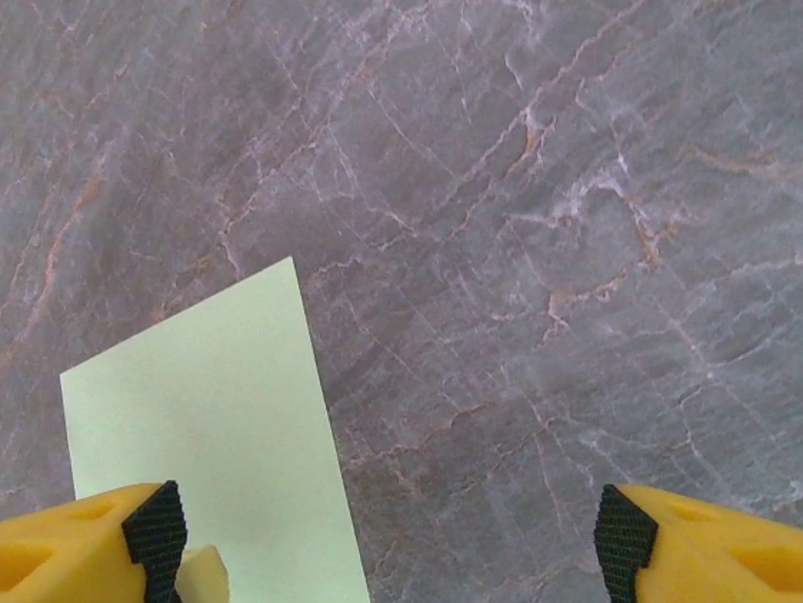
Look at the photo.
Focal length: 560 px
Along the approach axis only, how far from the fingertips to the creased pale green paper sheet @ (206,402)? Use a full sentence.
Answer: To be level with the creased pale green paper sheet @ (206,402), the gripper must still advance 0.133 m.
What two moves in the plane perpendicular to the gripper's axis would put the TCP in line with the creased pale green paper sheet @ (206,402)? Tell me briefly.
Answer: Move the gripper 0.081 m left and 0.075 m down.
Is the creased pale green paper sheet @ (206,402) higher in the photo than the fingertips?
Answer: Yes.
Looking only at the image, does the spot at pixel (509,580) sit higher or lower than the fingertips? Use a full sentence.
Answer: The spot at pixel (509,580) is lower in the image.
